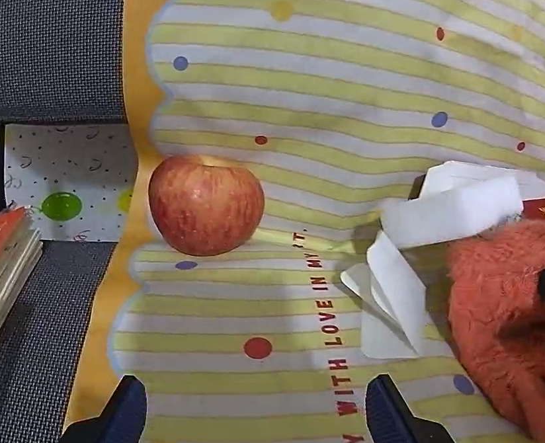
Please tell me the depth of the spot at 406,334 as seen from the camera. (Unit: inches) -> ~8.3 inches.
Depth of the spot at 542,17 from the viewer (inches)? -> ~10.1 inches.
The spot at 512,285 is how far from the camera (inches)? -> ~8.2 inches.
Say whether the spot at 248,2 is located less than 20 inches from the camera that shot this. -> Yes.
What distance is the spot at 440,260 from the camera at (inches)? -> ~10.1 inches.
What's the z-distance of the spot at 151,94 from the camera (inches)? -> ~10.4 inches.
